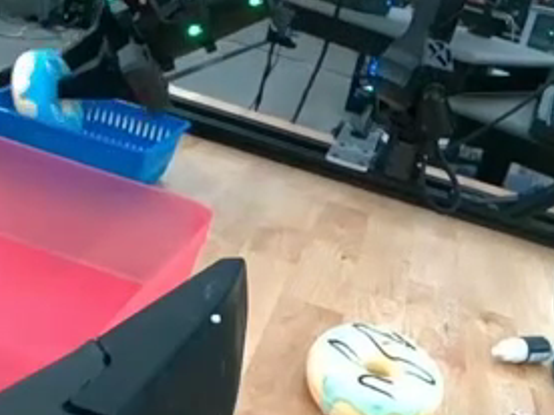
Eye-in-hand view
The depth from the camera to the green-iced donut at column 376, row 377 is 15 in.
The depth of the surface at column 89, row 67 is 22 in.
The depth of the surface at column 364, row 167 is 29 in.
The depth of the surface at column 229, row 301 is 4 in.
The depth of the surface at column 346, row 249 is 23 in.
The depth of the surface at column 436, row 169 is 31 in.
